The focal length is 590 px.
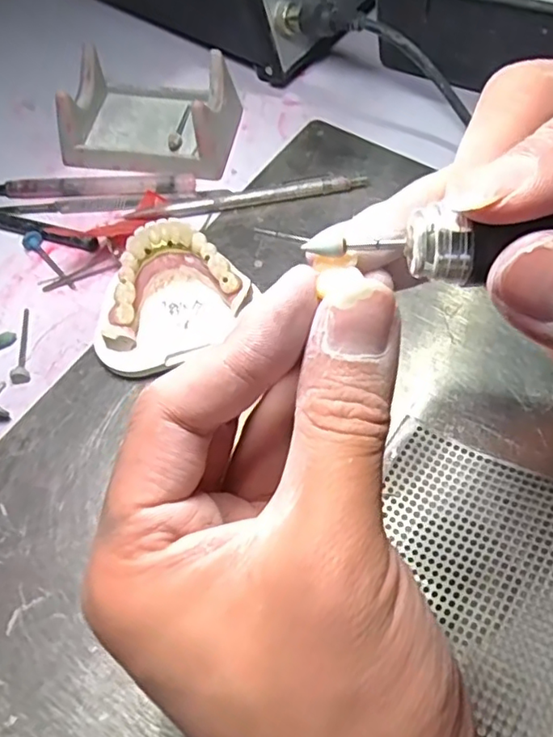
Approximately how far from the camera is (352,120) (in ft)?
1.213

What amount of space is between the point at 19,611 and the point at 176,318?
0.471ft

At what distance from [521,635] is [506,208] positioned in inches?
5.91

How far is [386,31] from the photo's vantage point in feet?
1.058

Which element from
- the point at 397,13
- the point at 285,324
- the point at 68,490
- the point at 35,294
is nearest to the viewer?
the point at 285,324

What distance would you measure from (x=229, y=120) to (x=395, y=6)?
0.390 feet

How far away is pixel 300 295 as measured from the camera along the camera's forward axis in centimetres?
12.5

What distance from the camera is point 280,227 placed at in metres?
0.328

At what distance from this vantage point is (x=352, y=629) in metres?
0.107

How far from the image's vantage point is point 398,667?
0.353 ft

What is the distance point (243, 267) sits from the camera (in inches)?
12.51

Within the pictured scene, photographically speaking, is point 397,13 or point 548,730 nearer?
point 548,730

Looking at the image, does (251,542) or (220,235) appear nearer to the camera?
(251,542)

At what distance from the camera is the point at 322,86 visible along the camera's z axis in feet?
1.274

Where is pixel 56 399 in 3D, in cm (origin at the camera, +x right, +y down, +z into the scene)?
(-10.6, 1.5, 28.5)

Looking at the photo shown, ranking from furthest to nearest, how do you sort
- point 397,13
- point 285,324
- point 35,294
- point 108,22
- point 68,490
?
point 108,22
point 397,13
point 35,294
point 68,490
point 285,324

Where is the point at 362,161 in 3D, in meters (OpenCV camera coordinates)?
(0.051, -0.124, 0.352)

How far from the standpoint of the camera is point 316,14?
0.335 meters

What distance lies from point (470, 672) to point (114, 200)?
0.297m

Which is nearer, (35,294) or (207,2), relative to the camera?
(35,294)

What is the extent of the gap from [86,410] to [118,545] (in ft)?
0.549

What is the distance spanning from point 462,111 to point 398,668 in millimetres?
312

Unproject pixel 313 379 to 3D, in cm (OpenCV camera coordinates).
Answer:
(0.8, 0.2, 12.8)
